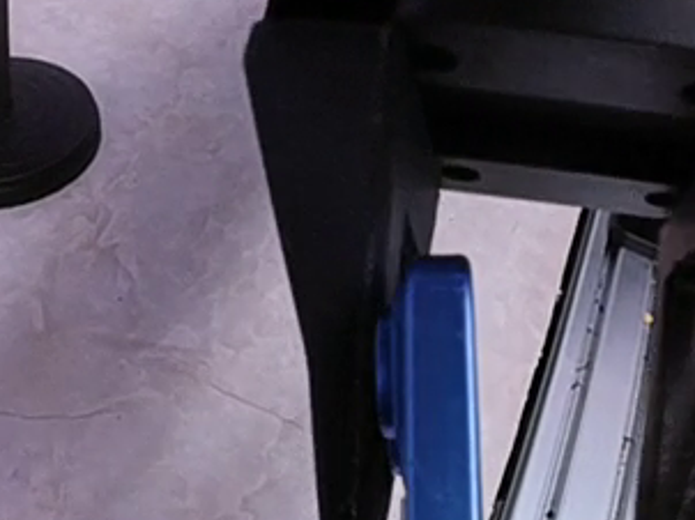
- i need the depth for point (449, 222)
Answer in mm.
- Approx. 430 mm.
- Is point (608, 93) nearer than 69 mm to the camera or not? Yes or no?
- No.
- In terms of depth, which comes first from the camera: point (659, 109) or point (222, 226)?
- Point (659, 109).
- what depth is point (148, 215) at
Answer in mm.
- Approx. 389 mm.
- Compute the depth of point (466, 401) in camera coordinates. Answer in mm.
- Approx. 79 mm.
- From the camera's point of view, is point (300, 383) more than 450 mm away? Yes or no?
- No.
- Now find how far point (300, 383) is from point (466, 401). Answer in mm.
- Approx. 265 mm.
